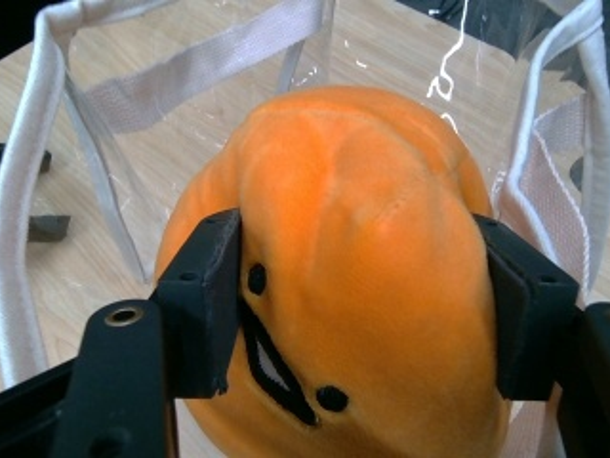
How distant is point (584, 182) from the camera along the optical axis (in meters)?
0.178

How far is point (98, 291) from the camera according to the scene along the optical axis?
317 mm

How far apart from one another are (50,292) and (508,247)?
336 mm

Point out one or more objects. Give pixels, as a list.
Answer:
- plush toy [357, 191]

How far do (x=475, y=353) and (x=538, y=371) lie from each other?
0.037 ft

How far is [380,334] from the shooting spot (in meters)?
0.076

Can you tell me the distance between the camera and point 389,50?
0.416 meters

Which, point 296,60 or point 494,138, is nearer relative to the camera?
point 296,60

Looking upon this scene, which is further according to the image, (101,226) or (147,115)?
(101,226)

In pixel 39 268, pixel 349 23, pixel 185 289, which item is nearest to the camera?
pixel 185 289

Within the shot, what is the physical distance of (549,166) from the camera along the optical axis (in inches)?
6.04

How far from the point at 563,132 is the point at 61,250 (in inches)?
13.81

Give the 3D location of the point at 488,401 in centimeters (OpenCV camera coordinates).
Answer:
(3.5, 3.3, 7.9)

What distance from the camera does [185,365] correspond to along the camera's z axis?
0.075 m

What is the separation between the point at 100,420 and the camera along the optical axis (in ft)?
0.161

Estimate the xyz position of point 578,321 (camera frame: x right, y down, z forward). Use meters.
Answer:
(0.047, 0.016, 0.070)

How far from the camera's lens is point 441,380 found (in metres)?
0.076

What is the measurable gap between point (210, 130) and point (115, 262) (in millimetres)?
143
